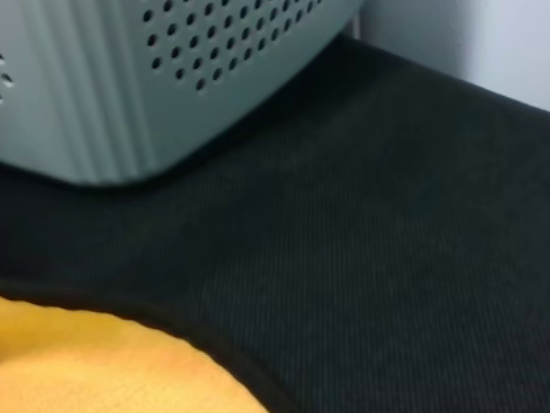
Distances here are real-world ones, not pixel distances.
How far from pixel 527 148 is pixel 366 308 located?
128mm

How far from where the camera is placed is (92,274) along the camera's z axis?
1.052 ft

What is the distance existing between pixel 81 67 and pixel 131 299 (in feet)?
0.305

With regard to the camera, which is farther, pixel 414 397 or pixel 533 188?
pixel 533 188

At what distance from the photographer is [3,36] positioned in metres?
0.310

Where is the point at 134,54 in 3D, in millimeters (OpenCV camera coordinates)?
(-56, -61, 316)

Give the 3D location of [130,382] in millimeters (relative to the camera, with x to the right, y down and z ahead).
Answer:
(-49, 60, 272)

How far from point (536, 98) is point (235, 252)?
0.219 meters

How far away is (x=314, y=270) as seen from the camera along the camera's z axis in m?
0.313

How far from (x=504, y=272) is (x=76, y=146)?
0.184 metres

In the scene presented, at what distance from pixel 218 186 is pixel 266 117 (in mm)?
61

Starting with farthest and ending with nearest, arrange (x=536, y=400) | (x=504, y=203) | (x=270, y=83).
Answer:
(x=270, y=83) → (x=504, y=203) → (x=536, y=400)

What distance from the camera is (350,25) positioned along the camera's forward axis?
495 mm

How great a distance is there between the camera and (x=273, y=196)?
0.353 meters

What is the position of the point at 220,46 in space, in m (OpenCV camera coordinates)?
(-0.024, -0.071, 0.352)

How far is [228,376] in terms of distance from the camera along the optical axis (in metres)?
0.272

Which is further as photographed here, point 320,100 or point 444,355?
point 320,100

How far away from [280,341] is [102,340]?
64 mm

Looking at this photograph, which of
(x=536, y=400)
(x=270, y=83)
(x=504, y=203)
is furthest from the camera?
(x=270, y=83)

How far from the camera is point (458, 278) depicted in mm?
305

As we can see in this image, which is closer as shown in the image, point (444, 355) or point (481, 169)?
point (444, 355)

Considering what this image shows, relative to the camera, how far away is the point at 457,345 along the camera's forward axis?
27.9 centimetres

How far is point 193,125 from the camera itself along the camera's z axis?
36.1 centimetres
